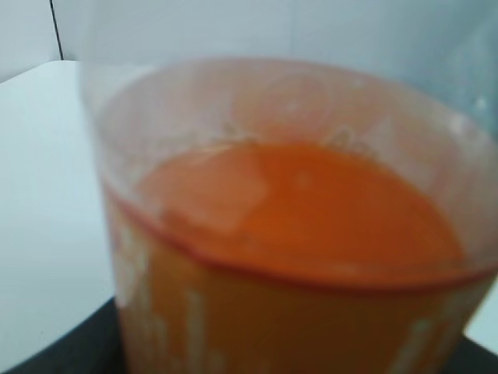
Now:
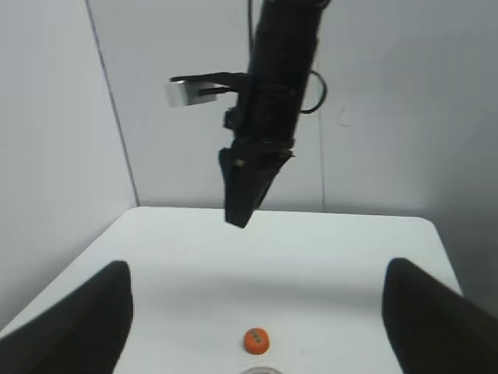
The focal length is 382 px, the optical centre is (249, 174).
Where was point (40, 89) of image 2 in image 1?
out of view
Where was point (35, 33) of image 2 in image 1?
out of view
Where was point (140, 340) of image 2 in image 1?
[22, 187]
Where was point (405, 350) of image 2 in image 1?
on the gripper
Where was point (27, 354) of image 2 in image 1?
on the gripper
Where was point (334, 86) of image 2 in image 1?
out of view
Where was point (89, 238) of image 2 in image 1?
out of view
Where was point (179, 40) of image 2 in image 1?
out of view
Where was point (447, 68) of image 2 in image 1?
out of view
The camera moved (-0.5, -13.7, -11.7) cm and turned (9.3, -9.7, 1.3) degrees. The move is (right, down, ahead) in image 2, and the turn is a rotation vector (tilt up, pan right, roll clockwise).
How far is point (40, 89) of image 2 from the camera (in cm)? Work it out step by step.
In image 1: out of view, so can't triangulate
Estimated depth ≈ 60.9 cm
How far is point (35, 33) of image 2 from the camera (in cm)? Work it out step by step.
In image 1: out of view, so can't triangulate
Estimated depth ≈ 59.9 cm
